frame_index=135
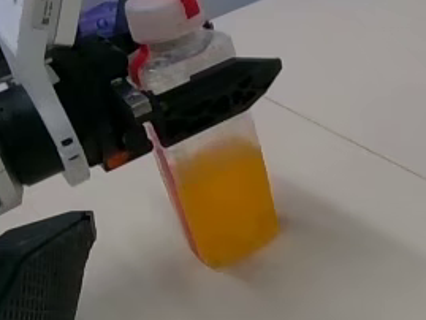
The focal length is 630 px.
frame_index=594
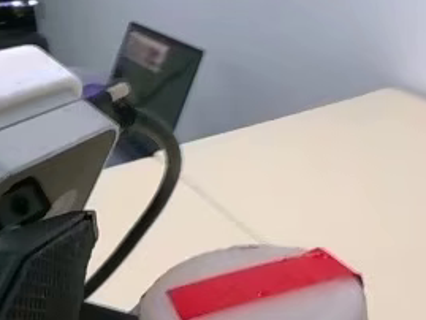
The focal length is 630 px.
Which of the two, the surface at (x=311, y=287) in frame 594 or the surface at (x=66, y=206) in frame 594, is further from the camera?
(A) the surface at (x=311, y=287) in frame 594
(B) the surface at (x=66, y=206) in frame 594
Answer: B
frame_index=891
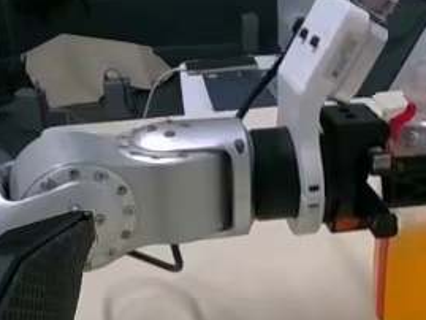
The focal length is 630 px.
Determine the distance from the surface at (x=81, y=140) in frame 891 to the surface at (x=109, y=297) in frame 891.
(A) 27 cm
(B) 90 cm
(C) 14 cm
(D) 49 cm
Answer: C
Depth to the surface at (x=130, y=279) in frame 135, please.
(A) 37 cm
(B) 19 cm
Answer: A
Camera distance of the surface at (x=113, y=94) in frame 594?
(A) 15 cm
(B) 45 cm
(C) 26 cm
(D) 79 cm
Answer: A
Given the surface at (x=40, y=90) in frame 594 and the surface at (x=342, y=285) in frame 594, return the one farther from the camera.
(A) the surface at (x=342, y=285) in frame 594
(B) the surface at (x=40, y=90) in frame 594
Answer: B
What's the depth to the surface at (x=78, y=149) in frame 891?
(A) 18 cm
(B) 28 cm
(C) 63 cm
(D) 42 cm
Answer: B
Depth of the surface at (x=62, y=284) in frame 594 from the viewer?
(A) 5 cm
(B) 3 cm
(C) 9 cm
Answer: C
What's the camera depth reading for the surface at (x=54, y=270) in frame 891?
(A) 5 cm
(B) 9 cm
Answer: B
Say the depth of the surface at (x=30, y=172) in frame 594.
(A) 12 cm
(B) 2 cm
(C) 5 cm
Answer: A
